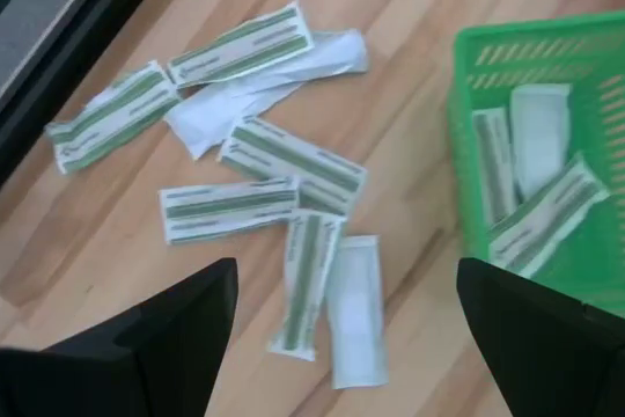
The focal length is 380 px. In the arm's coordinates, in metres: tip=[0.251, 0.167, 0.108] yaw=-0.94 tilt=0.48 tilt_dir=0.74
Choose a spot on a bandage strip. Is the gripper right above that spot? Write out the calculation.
Bandage strip: at (264, 152)
Spot straight below the gripper: (346, 269)
Offset right in the picture ~ -0.050 m
Offset up in the picture ~ 0.071 m
Picture right, in the arm's axes = (cos(yaw), sin(yaw)) = (cos(-0.94), sin(-0.94)) = (0.590, -0.808)
Picture up, in the arm's axes = (-sin(yaw), cos(yaw)) = (0.808, 0.590)
Move = offset right * picture right + offset up * picture up = -0.050 * (0.590, -0.808) + 0.071 * (0.808, 0.590) = (0.028, 0.082) m
Goal = tip + move = (0.251, 0.167) + (0.028, 0.082) = (0.279, 0.249) m
Distance to move = sqrt(0.028**2 + 0.082**2) = 0.087 m
Lined up (within 0.02 m)? 0.087 >= 0.02, so no
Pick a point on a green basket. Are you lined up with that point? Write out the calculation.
Green basket: at (614, 52)
Spot straight below the gripper: (346, 269)
Offset right in the picture ~ 0.142 m
Offset up in the picture ~ 0.115 m
Picture right, in the arm's axes = (cos(yaw), sin(yaw)) = (cos(-0.94), sin(-0.94)) = (0.590, -0.808)
Picture up, in the arm's axes = (-sin(yaw), cos(yaw)) = (0.808, 0.590)
Move = offset right * picture right + offset up * picture up = 0.142 * (0.590, -0.808) + 0.115 * (0.808, 0.590) = (0.177, -0.047) m
Goal = tip + move = (0.251, 0.167) + (0.177, -0.047) = (0.428, 0.120) m
Distance to move = sqrt(0.177**2 + (-0.047)**2) = 0.183 m
Lined up (within 0.02 m)? 0.183 >= 0.02, so no
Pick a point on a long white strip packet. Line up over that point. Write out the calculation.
Long white strip packet: at (133, 103)
Spot straight below the gripper: (346, 269)
Offset right in the picture ~ -0.130 m
Offset up in the picture ~ 0.101 m
Picture right, in the arm's axes = (cos(yaw), sin(yaw)) = (cos(-0.94), sin(-0.94)) = (0.590, -0.808)
Picture up, in the arm's axes = (-sin(yaw), cos(yaw)) = (0.808, 0.590)
Move = offset right * picture right + offset up * picture up = -0.130 * (0.590, -0.808) + 0.101 * (0.808, 0.590) = (0.005, 0.165) m
Goal = tip + move = (0.251, 0.167) + (0.005, 0.165) = (0.256, 0.332) m
Distance to move = sqrt(0.005**2 + 0.165**2) = 0.165 m
Already lined up (within 0.02 m)? 0.165 >= 0.02, so no
